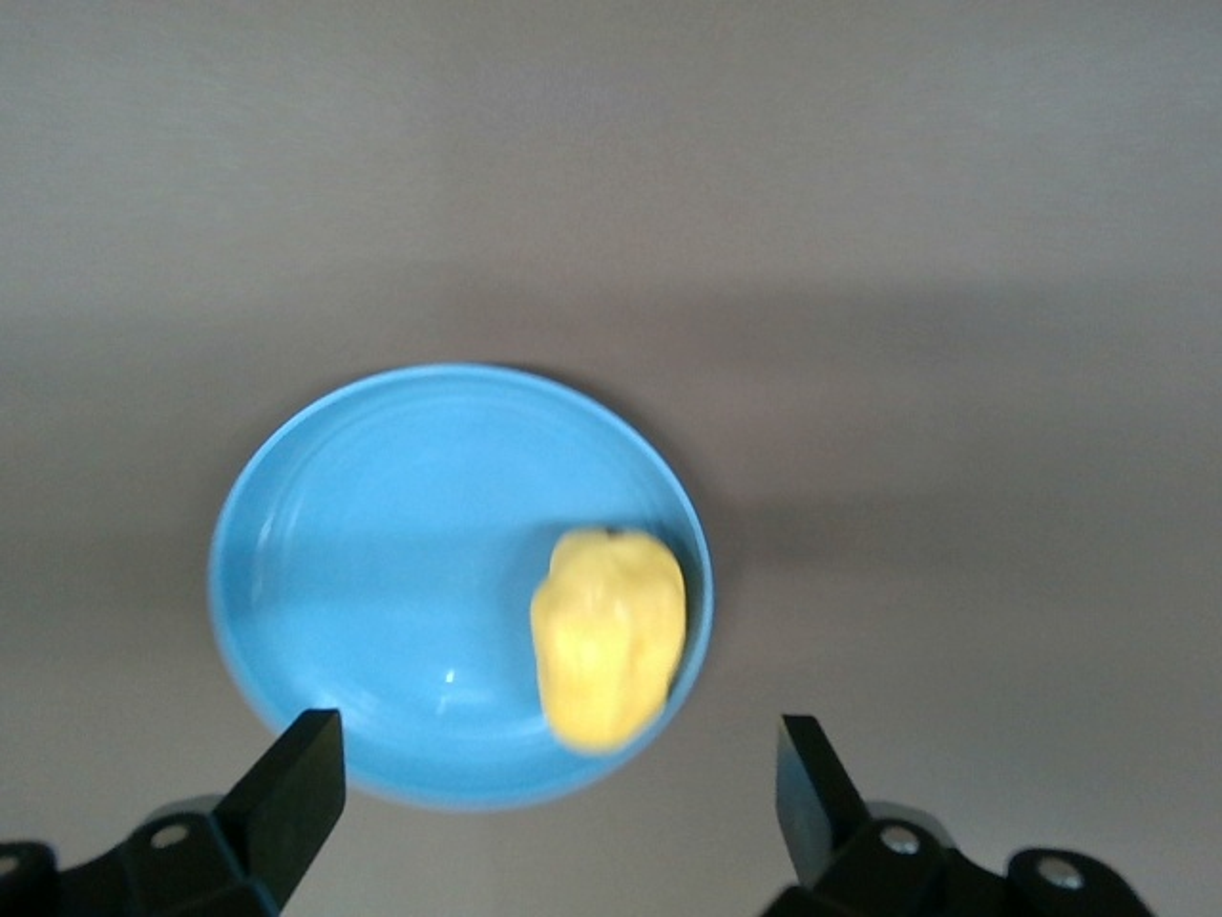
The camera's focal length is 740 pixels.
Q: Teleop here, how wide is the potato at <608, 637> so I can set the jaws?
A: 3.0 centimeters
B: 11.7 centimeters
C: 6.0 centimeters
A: C
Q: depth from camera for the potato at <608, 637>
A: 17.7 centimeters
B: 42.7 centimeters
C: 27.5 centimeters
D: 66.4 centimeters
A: C
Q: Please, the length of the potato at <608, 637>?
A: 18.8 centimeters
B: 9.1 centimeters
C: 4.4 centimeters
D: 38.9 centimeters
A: B
